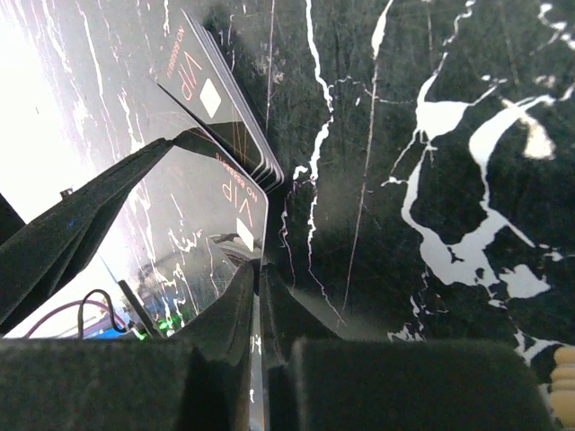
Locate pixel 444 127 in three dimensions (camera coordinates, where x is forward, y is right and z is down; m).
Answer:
(0.073, 0.029, -0.016)

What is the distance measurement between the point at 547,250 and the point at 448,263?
0.020 metres

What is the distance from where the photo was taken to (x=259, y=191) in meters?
0.124

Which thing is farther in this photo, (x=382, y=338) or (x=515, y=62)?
(x=382, y=338)

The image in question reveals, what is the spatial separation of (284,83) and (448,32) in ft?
0.149

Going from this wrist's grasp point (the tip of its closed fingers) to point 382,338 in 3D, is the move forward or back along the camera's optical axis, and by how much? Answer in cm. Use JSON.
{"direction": "back", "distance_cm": 3.6}

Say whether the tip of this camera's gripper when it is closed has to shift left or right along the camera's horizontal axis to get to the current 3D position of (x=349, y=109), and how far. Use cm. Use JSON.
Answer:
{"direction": "right", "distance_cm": 2.6}

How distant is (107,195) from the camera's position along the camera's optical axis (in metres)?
0.134

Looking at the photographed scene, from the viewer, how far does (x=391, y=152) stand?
85 millimetres

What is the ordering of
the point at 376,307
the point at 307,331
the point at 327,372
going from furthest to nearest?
the point at 376,307, the point at 307,331, the point at 327,372

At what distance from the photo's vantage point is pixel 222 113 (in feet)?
0.396

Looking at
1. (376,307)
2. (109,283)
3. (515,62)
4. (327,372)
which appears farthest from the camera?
(109,283)

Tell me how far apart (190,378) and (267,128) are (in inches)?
3.60

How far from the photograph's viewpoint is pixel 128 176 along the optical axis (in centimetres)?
13.9

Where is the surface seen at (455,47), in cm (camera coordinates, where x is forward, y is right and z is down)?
(6.6, 2.8, -2.8)

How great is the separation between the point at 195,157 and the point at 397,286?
0.097 m

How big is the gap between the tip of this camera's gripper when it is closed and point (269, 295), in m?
0.043

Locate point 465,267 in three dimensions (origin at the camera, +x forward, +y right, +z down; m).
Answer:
(0.082, 0.036, 0.011)

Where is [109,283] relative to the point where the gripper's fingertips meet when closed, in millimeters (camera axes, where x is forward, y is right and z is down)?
(423, -259, 82)

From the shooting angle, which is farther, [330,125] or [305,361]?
[330,125]

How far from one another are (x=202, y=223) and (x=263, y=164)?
78 millimetres

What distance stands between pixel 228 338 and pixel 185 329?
0.45 inches

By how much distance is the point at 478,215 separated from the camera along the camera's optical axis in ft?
0.246

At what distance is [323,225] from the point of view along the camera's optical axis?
0.114 meters

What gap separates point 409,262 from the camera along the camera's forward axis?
93 mm

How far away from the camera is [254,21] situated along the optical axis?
0.102 m

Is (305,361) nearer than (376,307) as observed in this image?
Yes
